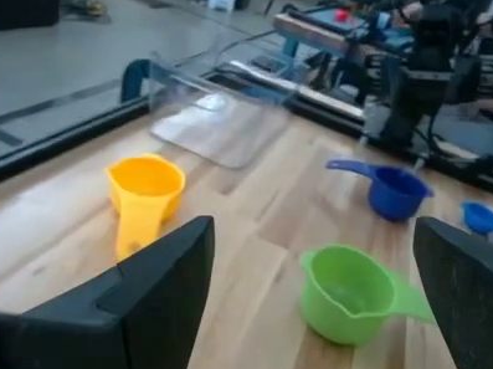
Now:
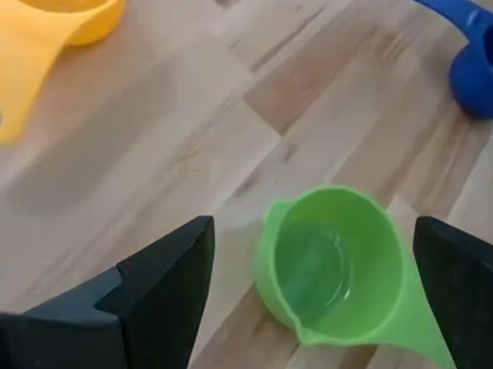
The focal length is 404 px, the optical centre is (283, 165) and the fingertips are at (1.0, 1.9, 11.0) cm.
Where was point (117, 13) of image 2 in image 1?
[176, 203]
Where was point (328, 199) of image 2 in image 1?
[332, 257]
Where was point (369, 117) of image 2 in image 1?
[333, 233]
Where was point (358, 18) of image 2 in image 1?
[302, 190]
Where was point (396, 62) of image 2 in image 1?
[335, 206]
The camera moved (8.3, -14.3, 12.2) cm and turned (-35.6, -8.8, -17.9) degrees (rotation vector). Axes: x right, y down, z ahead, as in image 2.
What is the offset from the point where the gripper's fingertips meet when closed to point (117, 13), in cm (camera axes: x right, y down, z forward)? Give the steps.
Match in image 1: (176, 203)
Lens distortion: small
Without the rotation = (176, 203) rotated by (35.6, 8.8, 17.9) degrees = (265, -96)
Disparity in x = 265 - 117 = 148 px
Pixels from centre = 265 - 283 = -18 px
Depth = (focal length · move right - pixels from centre · move ahead) / disparity = (404 · 8.3 - (-18) · 12.2) / 148 = (3353.2 - (-219.6)) / 148 = 3572.8 / 148 = 24.1 cm
Right of the camera ≈ -10.0 cm
Down from the camera ≈ -9.2 cm
From the fingertips = (right, down, depth) - fingertips = (-10.0, -9.2, 24.1) - (1.0, 1.9, 11.0) = (-11.0, -11.1, 13.1) cm
Is that point where the fingertips would close? no
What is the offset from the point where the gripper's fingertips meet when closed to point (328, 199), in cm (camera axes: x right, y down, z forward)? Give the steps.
Match in image 1: (332, 257)
Lens distortion: small
Without the rotation = (332, 257) rotated by (35.6, 8.8, 17.9) degrees = (410, 21)
Disparity in y = 21 - 199 = -178 px
Pixels from centre = 21 - 165 = -144 px
Depth = (focal length · move down - pixels from centre · move ahead) / disparity = (404 · (-14.3) - (-144) · 12.2) / (-178) = (-5777.2 - (-1756.8)) / (-178) = -4020.4 / (-178) = 22.6 cm
Right of the camera = (x - centre x) · depth / focal length = (328 - 283) · 22.6 / 404 = 2.5 cm
Down from the camera = (y - centre y) · depth / focal length = (199 - 165) · 22.6 / 404 = 1.9 cm
From the fingertips = (right, down, depth) - fingertips = (2.5, 1.9, 22.6) - (1.0, 1.9, 11.0) = (1.5, 0.0, 11.6) cm
Is that point where the fingertips would close? no
